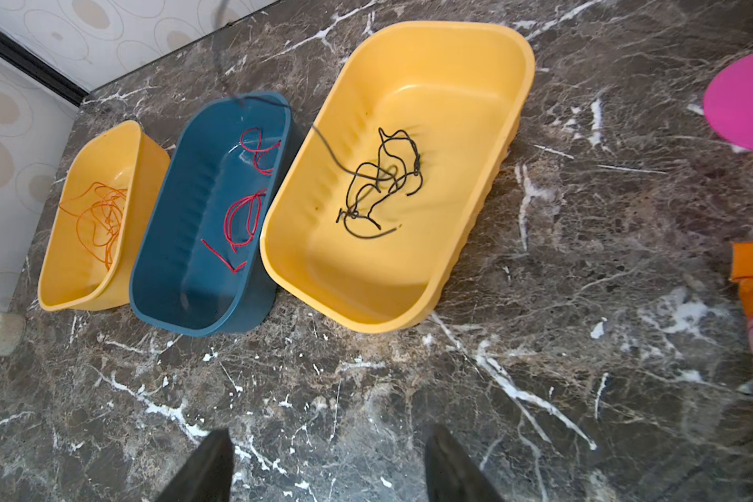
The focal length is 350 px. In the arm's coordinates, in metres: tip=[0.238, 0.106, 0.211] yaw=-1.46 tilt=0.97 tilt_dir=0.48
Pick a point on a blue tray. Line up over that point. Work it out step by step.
Blue tray: pixel (189, 295)
Going straight down, the gripper lands at: (454, 420)
Gap right in the picture ≈ -0.279 m
Gap up in the picture ≈ 0.124 m
Picture right, in the arm's axes = (cos(yaw), sin(yaw)) = (cos(-1.46), sin(-1.46)) = (0.111, -0.994)
Picture up, in the arm's axes = (-sin(yaw), cos(yaw)) = (0.994, 0.111)
Move = gap right × picture right + gap up × picture up = -0.279 × (0.111, -0.994) + 0.124 × (0.994, 0.111) = (0.092, 0.291) m
Target = tip + move = (0.238, 0.106) + (0.092, 0.291) = (0.330, 0.397) m
Distance to move = √(0.092² + 0.291²) = 0.305 m
Already lined up (within 0.02 m)? 0.305 ≥ 0.02, so no
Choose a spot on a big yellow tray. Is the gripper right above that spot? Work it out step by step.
Big yellow tray: pixel (439, 79)
Going straight down, the gripper lands at: (454, 420)
Gap right in the picture ≈ 0.031 m (measured parallel to the ground, though from here the point appears left of the landing spot)
Gap up in the picture ≈ 0.275 m
Picture right, in the arm's axes = (cos(yaw), sin(yaw)) = (cos(-1.46), sin(-1.46)) = (0.111, -0.994)
Picture up, in the arm's axes = (-sin(yaw), cos(yaw)) = (0.994, 0.111)
Move = gap right × picture right + gap up × picture up = 0.031 × (0.111, -0.994) + 0.275 × (0.994, 0.111) = (0.277, 0.000) m
Target = tip + move = (0.238, 0.106) + (0.277, 0.000) = (0.515, 0.106) m
Distance to move = √(0.277² + 0.000²) = 0.277 m
Lined up (within 0.02 m)? 0.277 ≥ 0.02, so no
